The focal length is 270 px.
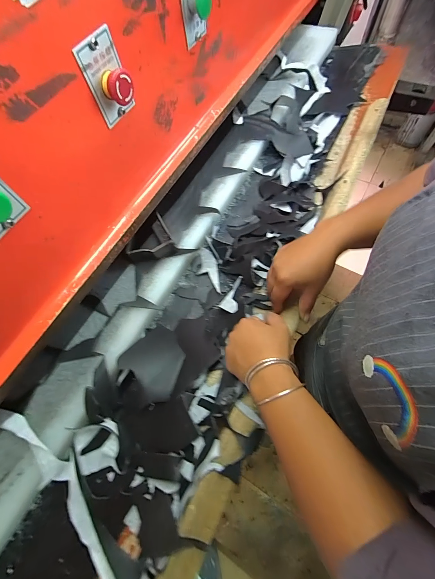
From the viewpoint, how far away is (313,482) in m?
0.244

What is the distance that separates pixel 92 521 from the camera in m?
0.371

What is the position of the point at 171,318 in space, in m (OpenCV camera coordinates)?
(-0.086, 0.053, 0.497)

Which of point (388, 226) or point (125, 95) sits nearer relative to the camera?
point (388, 226)

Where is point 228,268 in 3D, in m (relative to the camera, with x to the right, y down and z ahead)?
(0.021, -0.041, 0.514)

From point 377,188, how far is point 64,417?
2070 mm

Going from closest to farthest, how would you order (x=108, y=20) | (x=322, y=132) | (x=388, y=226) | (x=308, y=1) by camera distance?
(x=388, y=226) < (x=108, y=20) < (x=322, y=132) < (x=308, y=1)

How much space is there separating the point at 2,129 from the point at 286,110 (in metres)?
0.626

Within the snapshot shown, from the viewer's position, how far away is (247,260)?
500mm

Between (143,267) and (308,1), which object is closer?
(143,267)

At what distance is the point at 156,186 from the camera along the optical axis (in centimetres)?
49.1

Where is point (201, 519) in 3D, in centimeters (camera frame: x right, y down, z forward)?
(-1.9, 27.4, 31.9)

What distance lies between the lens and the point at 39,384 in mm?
425

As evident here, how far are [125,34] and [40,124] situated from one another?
0.551 feet

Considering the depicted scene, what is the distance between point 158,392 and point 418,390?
34.3cm

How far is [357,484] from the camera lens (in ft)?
0.758

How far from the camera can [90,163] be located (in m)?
0.381

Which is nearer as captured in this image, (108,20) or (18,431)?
(108,20)

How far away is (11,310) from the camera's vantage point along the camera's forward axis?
1.169ft

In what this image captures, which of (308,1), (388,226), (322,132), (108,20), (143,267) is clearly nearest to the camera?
(388,226)

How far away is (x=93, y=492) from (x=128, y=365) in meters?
0.179

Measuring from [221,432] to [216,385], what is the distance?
0.224ft

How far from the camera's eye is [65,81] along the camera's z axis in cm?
29.7
